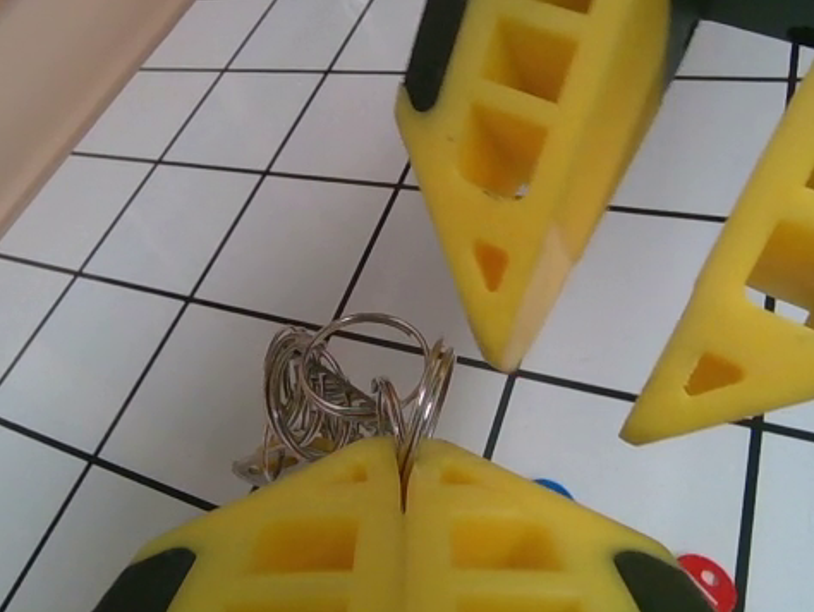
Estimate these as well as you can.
Please state the horizontal and vertical adjustment that aligns the gripper's axis with the red tag. Use a full sentence.
Move 4.4 in to the right and 5.7 in down to align with the red tag.
Forward gap along the approach axis between gripper tips and the red tag? Tell me briefly.
It's 3.4 in.
